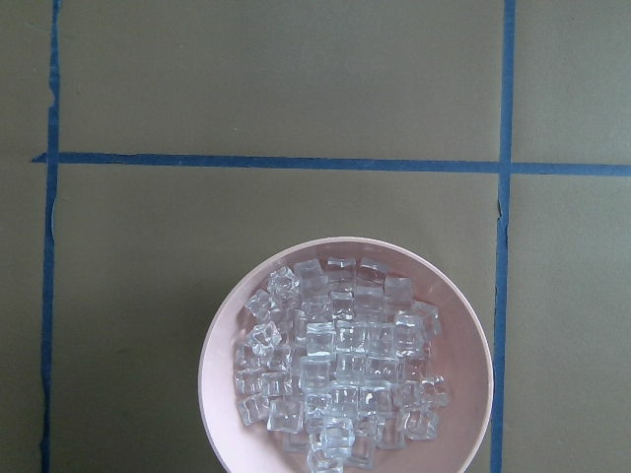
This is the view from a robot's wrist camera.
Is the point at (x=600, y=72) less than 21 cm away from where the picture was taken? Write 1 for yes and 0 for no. 0
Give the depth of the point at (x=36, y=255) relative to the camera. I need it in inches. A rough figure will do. 16 in.
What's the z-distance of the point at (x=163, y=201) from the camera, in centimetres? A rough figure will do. 41 cm.
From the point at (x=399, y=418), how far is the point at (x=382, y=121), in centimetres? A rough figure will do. 25 cm.
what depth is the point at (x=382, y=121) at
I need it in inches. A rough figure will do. 16 in.
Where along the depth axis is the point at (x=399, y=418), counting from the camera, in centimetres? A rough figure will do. 36 cm.
